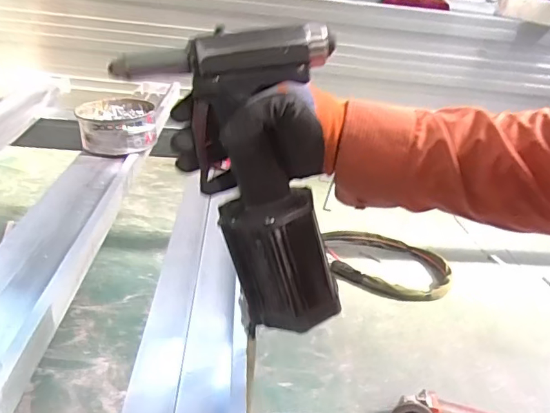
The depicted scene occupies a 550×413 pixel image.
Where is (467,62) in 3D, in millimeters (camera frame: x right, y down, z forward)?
(1060, -795, 2652)

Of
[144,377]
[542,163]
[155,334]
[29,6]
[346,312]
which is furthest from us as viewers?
[29,6]

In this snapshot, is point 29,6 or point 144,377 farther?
point 29,6

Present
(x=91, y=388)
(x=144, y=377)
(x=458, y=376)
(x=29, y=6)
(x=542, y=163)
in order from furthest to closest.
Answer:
(x=29, y=6) → (x=458, y=376) → (x=91, y=388) → (x=144, y=377) → (x=542, y=163)

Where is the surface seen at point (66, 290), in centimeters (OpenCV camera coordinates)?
(-27.2, 11.0, 61.8)

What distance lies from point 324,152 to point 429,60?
2.361m

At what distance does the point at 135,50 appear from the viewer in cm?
258.2

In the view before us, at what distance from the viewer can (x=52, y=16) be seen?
98.77 inches

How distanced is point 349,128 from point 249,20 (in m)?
2.321

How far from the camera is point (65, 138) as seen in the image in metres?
1.470

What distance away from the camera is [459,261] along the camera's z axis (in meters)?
2.008

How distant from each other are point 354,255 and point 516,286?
655 mm

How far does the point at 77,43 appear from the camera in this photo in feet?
8.510

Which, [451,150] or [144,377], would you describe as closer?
[451,150]

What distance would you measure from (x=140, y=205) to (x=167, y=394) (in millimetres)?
1731

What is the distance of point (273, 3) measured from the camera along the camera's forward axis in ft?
7.952

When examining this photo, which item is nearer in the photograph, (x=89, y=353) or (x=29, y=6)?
(x=89, y=353)

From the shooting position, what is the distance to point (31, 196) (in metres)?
2.120

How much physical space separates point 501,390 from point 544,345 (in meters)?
0.435

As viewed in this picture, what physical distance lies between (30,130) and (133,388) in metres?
1.186

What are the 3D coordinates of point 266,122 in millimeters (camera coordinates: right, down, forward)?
(-7, -68, 385)

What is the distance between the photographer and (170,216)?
2.112 meters

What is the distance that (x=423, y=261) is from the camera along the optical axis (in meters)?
1.980
